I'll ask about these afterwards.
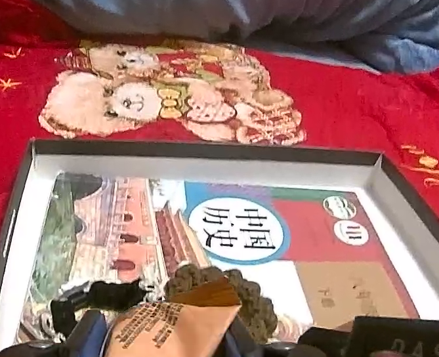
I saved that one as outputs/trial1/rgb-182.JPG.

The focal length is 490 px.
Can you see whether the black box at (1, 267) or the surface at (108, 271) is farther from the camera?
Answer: the surface at (108, 271)
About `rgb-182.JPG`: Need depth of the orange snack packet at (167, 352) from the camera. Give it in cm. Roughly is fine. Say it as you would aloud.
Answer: thirteen centimetres
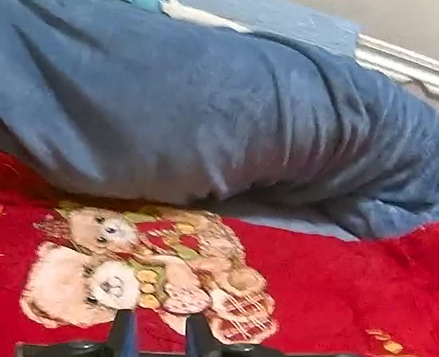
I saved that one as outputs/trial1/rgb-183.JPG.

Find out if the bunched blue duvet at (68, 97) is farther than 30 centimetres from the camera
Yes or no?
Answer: yes
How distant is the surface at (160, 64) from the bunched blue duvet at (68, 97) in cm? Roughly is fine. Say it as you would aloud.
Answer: thirteen centimetres
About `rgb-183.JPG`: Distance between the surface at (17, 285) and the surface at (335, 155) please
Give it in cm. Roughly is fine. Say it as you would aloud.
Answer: fifty-three centimetres
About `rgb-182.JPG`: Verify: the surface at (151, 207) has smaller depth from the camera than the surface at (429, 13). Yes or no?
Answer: yes
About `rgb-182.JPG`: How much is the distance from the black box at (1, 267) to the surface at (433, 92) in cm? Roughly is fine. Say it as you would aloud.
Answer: sixty-eight centimetres
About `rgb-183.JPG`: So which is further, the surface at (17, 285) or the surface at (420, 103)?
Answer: the surface at (420, 103)
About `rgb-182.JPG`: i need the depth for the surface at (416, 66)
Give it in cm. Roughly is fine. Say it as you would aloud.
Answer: seventy-eight centimetres
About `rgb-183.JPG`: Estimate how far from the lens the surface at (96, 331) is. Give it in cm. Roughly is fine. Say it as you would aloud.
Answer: forty-five centimetres
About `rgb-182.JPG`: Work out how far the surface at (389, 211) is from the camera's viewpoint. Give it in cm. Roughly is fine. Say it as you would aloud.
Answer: forty-three centimetres
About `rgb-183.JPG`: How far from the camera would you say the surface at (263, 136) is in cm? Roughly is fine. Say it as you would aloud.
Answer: seventy-one centimetres
